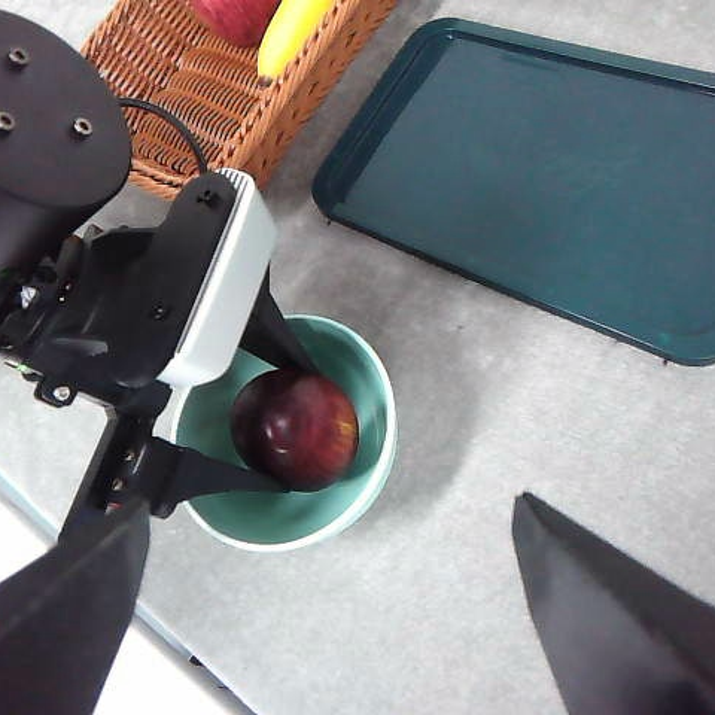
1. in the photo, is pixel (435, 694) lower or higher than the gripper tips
Lower
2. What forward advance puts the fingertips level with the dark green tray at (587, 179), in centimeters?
28.5
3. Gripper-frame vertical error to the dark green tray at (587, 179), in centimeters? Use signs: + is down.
-2.7
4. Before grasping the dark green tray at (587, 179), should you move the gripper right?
Yes
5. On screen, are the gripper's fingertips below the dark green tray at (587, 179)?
Yes
